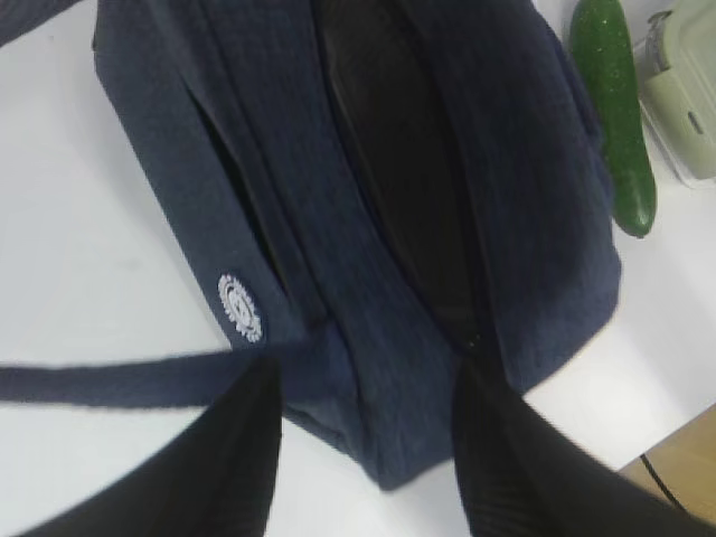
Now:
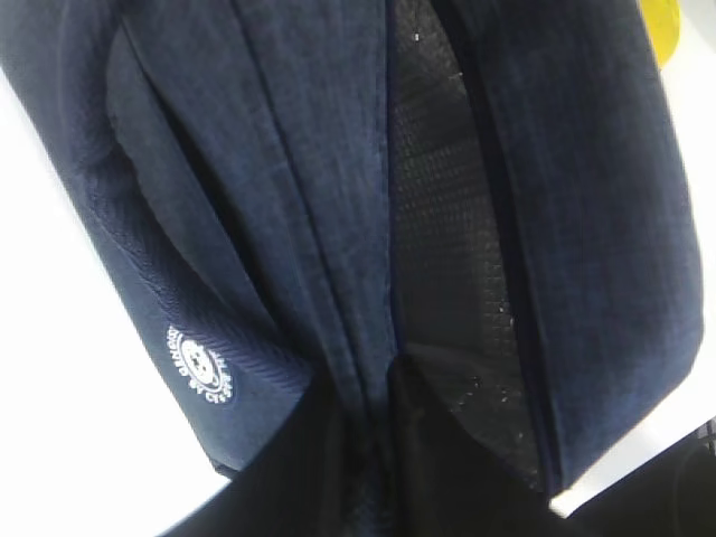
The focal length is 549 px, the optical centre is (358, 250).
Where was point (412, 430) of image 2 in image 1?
on the gripper
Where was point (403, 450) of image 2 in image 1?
on the gripper
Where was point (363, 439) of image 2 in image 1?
on the gripper
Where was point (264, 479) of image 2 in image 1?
on the gripper
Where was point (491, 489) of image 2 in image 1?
on the gripper
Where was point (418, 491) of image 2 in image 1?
on the gripper
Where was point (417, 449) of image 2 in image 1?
on the gripper
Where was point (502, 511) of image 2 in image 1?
on the gripper
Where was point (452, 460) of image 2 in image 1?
on the gripper
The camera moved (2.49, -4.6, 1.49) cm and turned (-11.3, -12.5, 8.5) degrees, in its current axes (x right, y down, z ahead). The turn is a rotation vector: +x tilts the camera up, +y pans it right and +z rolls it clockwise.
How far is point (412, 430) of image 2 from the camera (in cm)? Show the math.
In image 1: it moves with the camera, so can't triangulate
Estimated depth ≈ 8.6 cm
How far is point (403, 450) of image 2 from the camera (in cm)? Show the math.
In image 1: it moves with the camera, so can't triangulate
Estimated depth ≈ 8.4 cm
